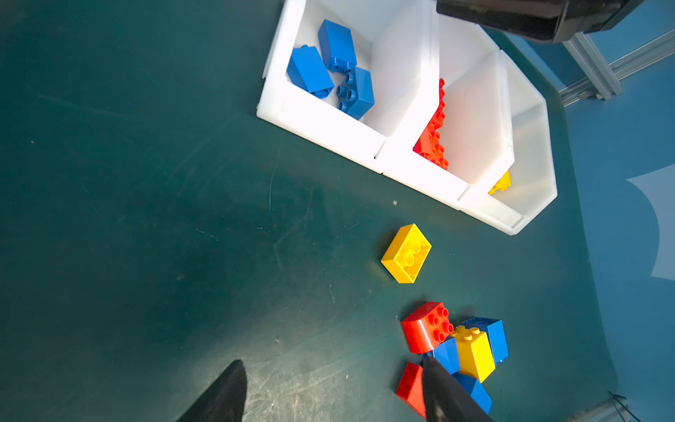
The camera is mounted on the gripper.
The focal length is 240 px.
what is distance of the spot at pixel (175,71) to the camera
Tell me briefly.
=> From where the picture was taken, the spot at pixel (175,71) is about 17.1 centimeters away.
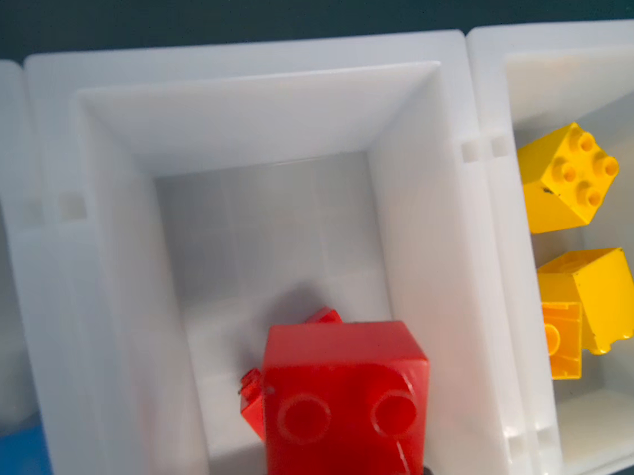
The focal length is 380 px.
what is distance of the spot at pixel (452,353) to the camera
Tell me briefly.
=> From where the picture was taken, the spot at pixel (452,353) is about 13.2 centimeters away.
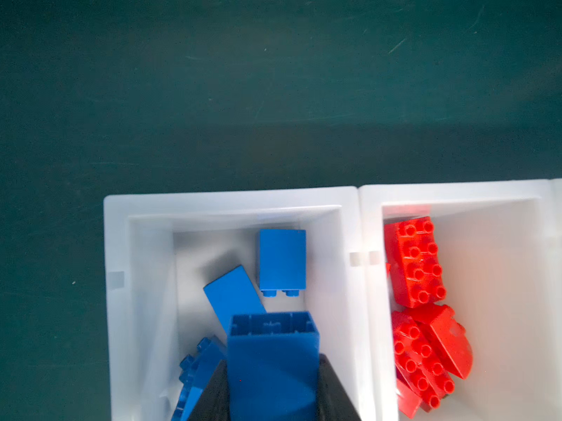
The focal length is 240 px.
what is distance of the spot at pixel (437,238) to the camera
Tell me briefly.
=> From where the picture was taken, the spot at pixel (437,238) is about 20.7 centimeters away.
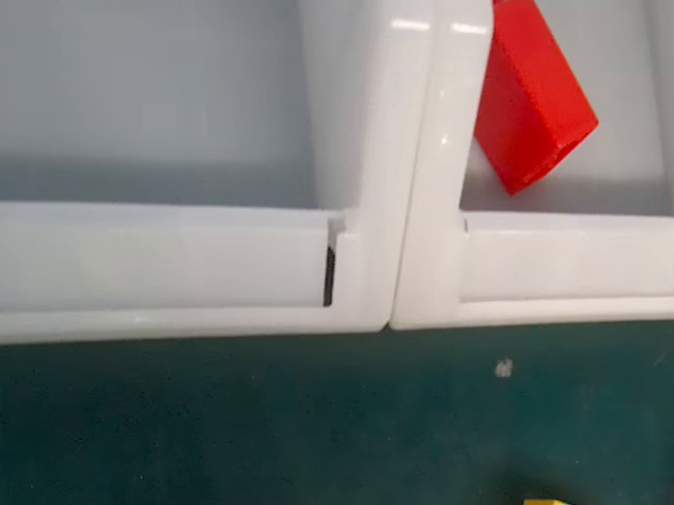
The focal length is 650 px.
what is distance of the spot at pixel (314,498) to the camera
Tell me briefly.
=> From where the picture was taken, the spot at pixel (314,498) is about 17.5 centimeters away.
